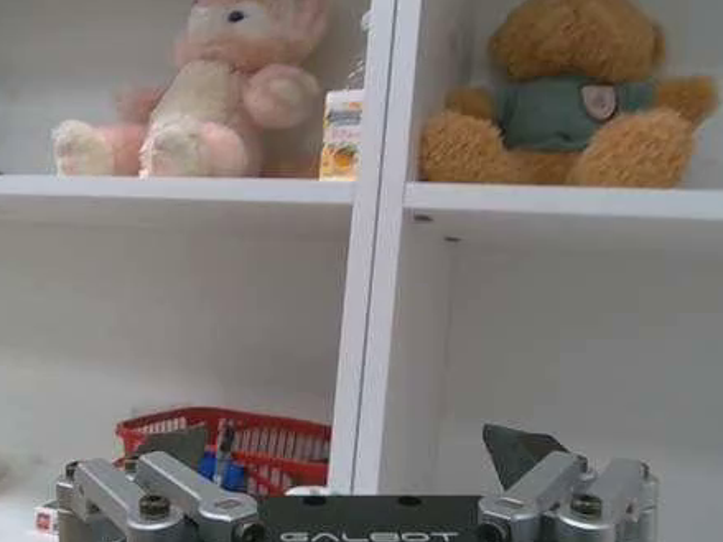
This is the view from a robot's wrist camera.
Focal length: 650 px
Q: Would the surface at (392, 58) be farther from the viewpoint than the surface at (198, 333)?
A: no
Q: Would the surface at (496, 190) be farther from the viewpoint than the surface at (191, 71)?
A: no
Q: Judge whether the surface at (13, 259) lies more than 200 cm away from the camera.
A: no
